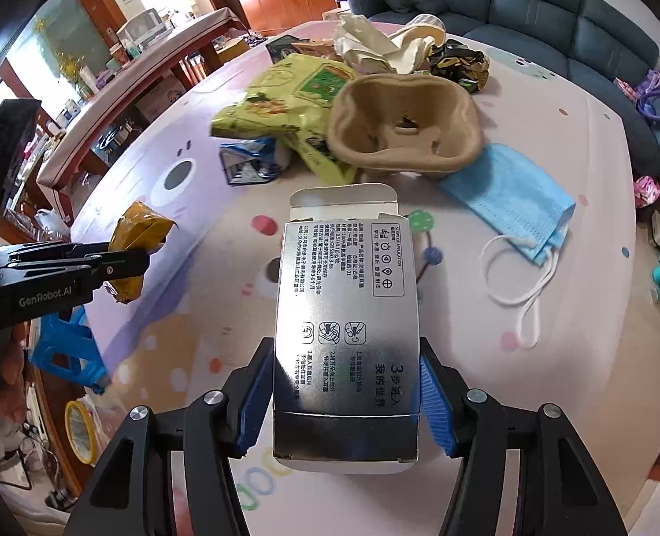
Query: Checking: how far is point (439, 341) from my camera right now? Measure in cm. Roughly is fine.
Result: Roughly 14 cm from the viewpoint.
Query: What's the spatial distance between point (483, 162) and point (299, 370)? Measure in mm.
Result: About 176 mm apart.
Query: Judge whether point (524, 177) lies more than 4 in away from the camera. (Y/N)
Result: Y
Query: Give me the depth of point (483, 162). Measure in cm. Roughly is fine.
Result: I'd estimate 16 cm.
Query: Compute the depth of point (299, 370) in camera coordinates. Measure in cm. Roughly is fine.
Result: 11 cm or so.
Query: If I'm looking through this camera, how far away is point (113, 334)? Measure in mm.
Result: Somewhere near 201 mm.
